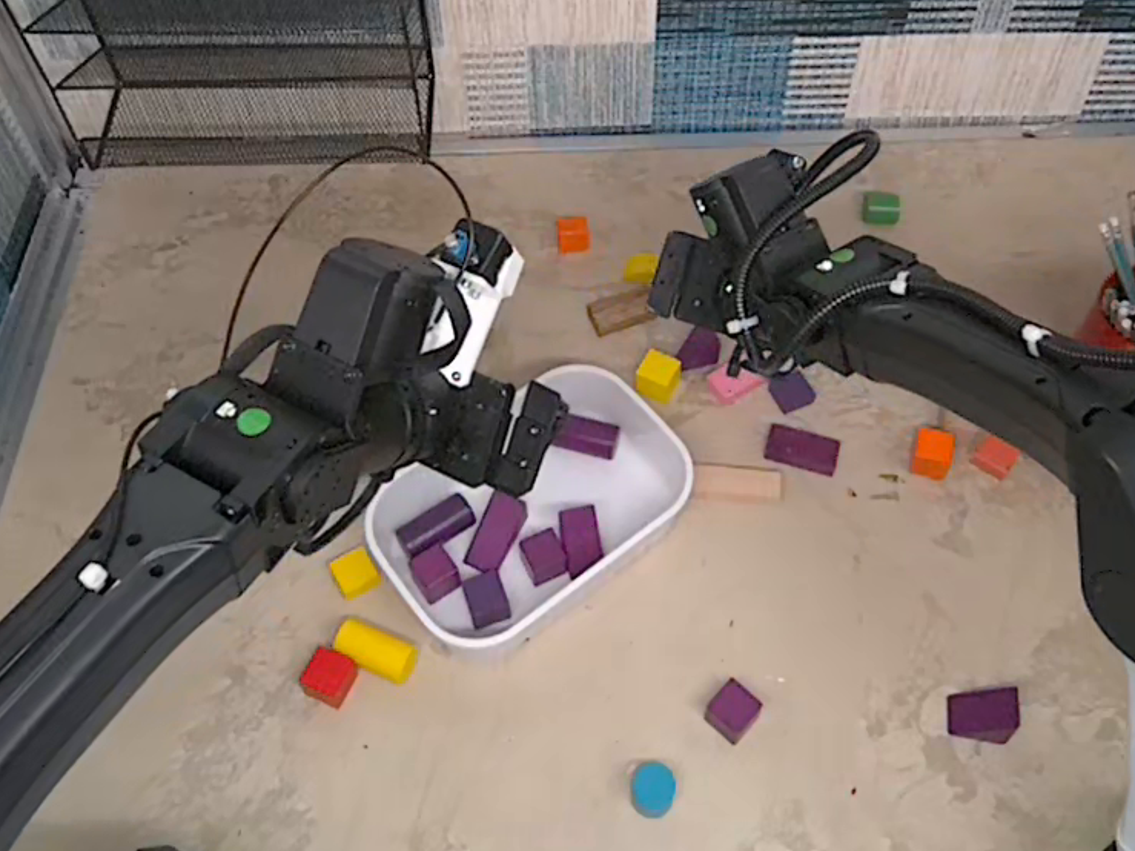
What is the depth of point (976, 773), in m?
0.834
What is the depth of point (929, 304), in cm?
66.0
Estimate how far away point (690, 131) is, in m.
1.278
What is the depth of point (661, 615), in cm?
92.1
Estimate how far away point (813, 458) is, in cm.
98.6
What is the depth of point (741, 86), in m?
1.229
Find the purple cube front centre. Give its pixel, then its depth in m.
(733, 710), 0.845 m
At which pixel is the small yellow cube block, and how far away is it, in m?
(358, 576), 0.880 m
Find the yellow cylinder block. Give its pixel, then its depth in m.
(393, 658), 0.872 m
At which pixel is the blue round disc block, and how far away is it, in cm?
(653, 785), 81.5 cm
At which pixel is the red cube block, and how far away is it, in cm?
(329, 675), 87.1 cm
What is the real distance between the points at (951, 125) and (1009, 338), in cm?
71.4
